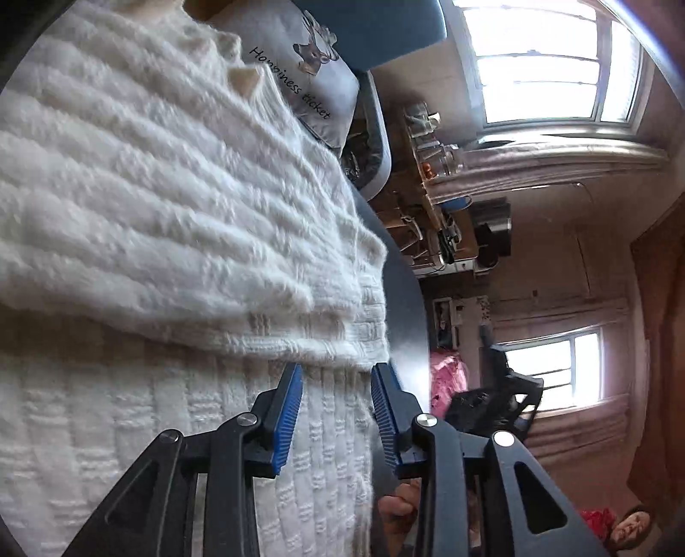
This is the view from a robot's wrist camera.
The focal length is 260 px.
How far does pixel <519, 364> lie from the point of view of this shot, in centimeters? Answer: Close to 246.9 centimeters.
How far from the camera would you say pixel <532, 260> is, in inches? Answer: About 92.6 inches from the camera.
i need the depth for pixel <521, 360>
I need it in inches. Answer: Depth: 96.9 inches.
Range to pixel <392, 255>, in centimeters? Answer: Pixel <392, 255> sits about 43.4 centimeters away.
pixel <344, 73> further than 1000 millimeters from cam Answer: Nope.
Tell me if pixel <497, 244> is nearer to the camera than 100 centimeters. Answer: Nope.
